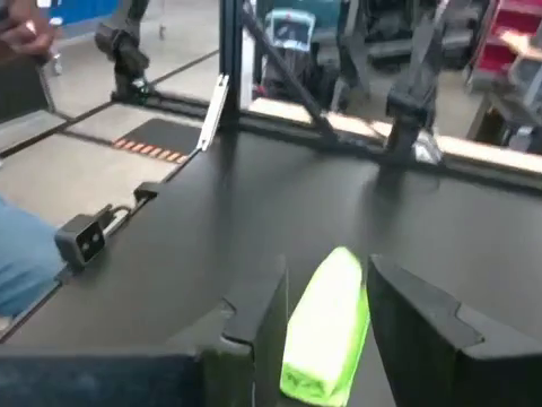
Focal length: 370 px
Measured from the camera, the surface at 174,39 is 3.907 metres away.
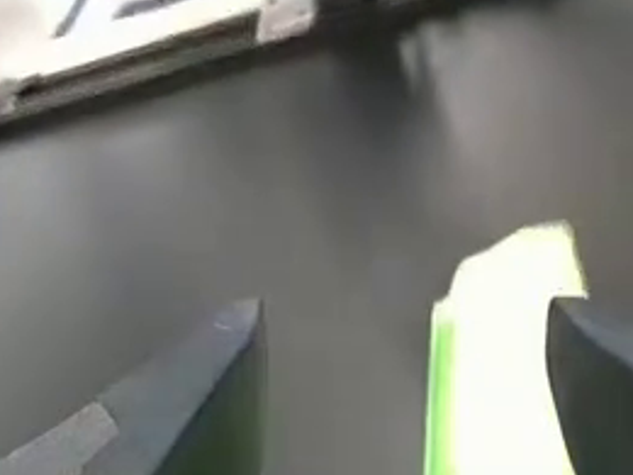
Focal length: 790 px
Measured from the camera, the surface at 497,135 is 0.500 metres away.
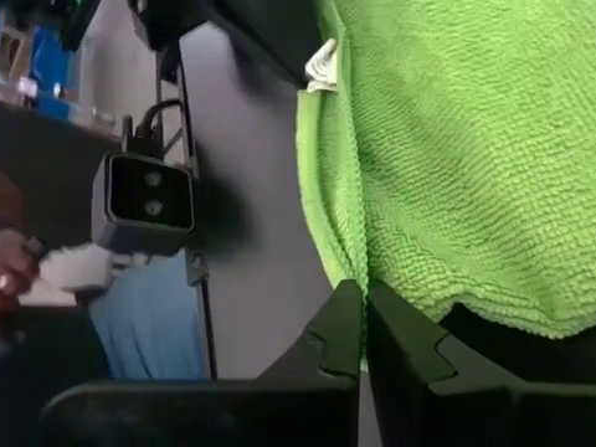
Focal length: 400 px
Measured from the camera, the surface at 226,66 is 0.233 metres away.
